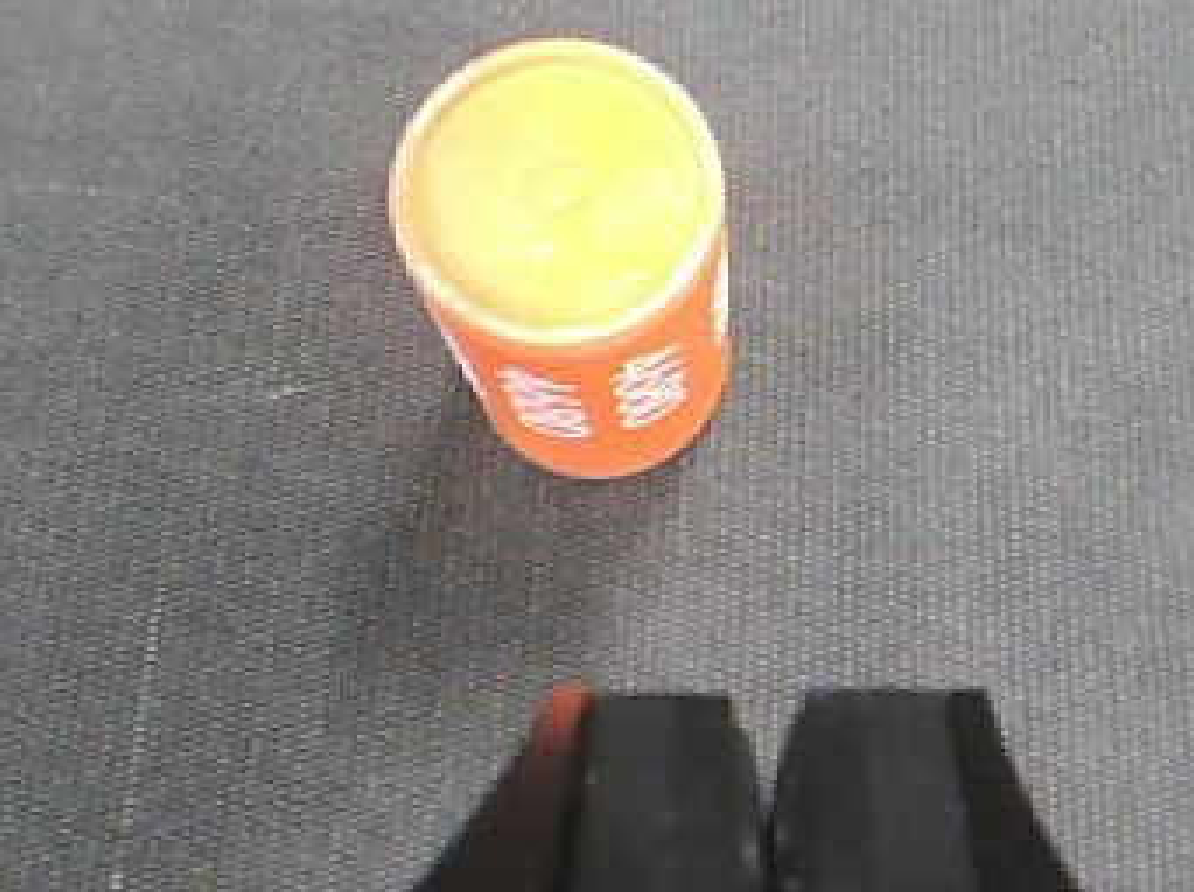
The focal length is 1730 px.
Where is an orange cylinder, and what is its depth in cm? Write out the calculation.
Position in the image: (561, 264)
Endpoints: (405, 264), (727, 254)
Size in the image = √((727 − 405)² + (264 − 254)²) = 322 px
Actual size ≈ 4.4 cm
Distance from the camera = focal length × actual size ÷ size in the image = 1730 × 4.4 ÷ 322 = 23.6 cm
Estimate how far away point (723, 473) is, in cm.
29.6
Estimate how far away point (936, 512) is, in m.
0.292
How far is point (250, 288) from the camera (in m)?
0.311
